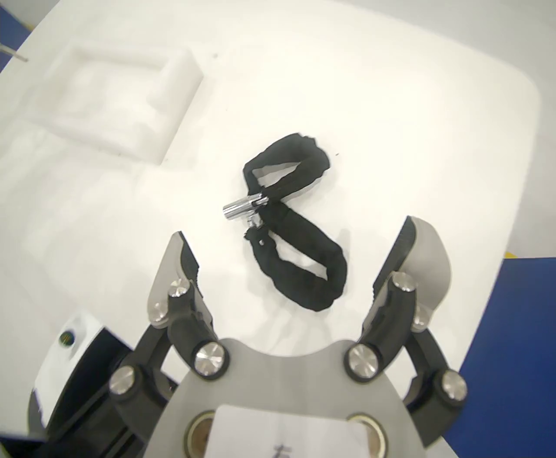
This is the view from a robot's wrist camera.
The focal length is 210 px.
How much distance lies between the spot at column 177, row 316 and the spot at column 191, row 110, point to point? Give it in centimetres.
roughly 31.3 centimetres
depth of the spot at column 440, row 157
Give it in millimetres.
Around 253 millimetres.
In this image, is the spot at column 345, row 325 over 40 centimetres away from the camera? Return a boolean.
False
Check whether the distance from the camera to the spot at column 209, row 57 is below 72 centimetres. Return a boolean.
True
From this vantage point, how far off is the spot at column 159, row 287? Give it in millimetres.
About 85 millimetres.
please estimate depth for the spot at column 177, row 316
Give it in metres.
I'd estimate 0.072 metres.
